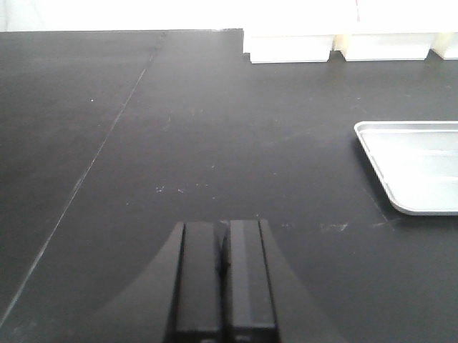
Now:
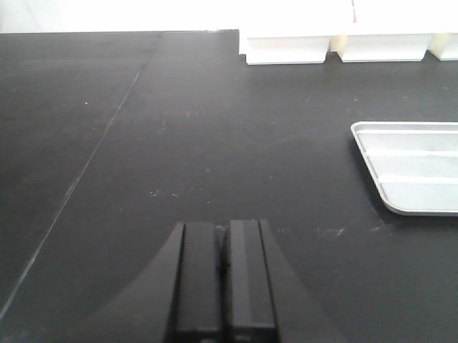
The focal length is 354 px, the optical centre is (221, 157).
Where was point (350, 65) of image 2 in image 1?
[353, 64]
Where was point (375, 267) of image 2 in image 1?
[379, 262]
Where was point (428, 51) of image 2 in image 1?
[431, 50]
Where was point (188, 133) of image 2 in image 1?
[193, 131]
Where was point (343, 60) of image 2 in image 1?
[347, 59]
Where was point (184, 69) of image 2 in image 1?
[188, 67]
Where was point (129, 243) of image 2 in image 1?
[136, 237]
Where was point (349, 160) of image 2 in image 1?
[353, 157]
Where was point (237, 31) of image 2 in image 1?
[241, 30]
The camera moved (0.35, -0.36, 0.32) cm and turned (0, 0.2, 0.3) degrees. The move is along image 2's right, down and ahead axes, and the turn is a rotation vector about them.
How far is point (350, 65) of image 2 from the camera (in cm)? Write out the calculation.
Same point in image 1: (353, 64)
Lens distortion: small
Corrected for the turn = (353, 64) rotated by (0, -0.2, -0.3) degrees = (351, 63)
Disparity in y = 63 - 65 = -2 px, too small to triangulate
Estimated depth ≈ 57.8 cm
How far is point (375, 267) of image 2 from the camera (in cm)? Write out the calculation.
Same point in image 1: (379, 262)
Lens distortion: small
Corrected for the turn = (379, 262) rotated by (0, -0.2, -0.3) degrees = (378, 261)
Disparity in y = 261 - 267 = -6 px, too small to triangulate
Estimated depth ≈ 26.3 cm
